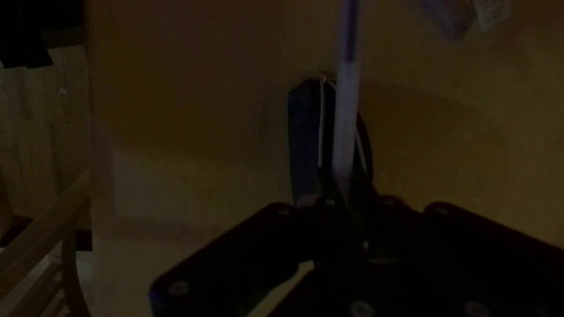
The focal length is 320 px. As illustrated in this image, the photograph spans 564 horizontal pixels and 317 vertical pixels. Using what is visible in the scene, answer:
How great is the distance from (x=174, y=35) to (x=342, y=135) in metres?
0.210

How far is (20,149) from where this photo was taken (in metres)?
1.125

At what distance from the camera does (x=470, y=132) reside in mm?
374

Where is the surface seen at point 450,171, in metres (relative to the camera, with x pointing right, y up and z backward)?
(0.202, -0.015, -0.393)

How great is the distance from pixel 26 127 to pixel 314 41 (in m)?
1.197

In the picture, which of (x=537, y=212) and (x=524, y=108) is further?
(x=537, y=212)

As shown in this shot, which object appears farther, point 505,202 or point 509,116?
point 505,202

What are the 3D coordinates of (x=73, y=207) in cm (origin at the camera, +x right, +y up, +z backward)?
(-39.1, -9.0, -60.2)

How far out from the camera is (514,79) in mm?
353

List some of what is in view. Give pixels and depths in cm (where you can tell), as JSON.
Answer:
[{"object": "packet", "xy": [452, 16], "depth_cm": 30.5}, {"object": "chair", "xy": [44, 226], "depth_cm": 55.2}, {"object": "pen", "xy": [348, 97], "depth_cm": 15.5}, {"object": "black pouch", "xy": [304, 141]}]

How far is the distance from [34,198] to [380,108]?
1.359 m

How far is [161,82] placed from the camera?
1.009 ft

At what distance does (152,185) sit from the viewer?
13.85 inches

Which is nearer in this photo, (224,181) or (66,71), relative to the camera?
(224,181)

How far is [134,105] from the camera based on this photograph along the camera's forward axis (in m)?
0.313

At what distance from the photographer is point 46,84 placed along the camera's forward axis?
3.435ft

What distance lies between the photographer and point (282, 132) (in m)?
0.345

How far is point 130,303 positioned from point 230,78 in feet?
1.036
